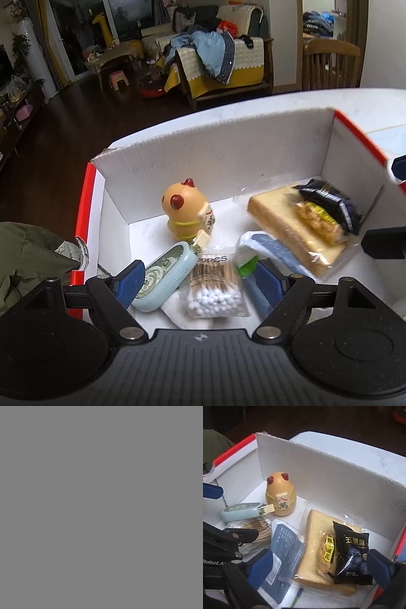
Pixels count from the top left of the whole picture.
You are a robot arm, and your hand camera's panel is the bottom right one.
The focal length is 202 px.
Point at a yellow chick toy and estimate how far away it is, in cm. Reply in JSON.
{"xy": [281, 493], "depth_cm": 29.7}
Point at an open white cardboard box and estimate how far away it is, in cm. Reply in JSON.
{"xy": [332, 472], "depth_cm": 28.9}
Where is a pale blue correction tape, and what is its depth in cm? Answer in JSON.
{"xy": [241, 511], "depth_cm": 29.3}
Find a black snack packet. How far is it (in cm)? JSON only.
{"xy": [350, 553], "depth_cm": 23.5}
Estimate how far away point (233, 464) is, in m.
0.31
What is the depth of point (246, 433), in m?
1.99
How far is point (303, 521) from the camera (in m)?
0.33
